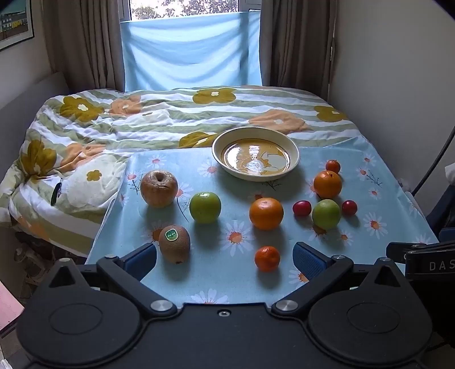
How wide is the green fruit at pixel (204, 204), for grasping purposes, in mm?
Answer: 53
23 mm: is the brown kiwi at pixel (174, 237) wider than that?
Answer: yes
Next, the distance between the green fruit at pixel (204, 204) and the brown kiwi at pixel (174, 237). [mm]
Answer: 75
I want the one farther from the camera, the flowered quilt at pixel (81, 138) or the brown kiwi at pixel (174, 237).
Answer: flowered quilt
